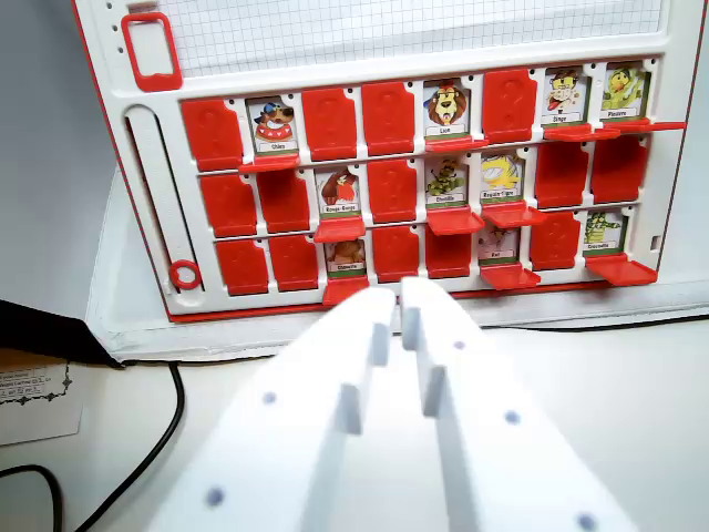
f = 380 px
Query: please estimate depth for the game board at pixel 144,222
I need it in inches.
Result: about 9.0 in
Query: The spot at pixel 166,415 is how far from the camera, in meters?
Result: about 0.248 m
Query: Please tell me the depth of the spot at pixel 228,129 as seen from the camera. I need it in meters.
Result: about 0.210 m
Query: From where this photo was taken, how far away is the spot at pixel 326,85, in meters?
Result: about 0.203 m
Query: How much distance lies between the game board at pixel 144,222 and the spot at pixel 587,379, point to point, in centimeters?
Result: about 28.6 cm
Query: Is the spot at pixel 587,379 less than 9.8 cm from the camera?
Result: no
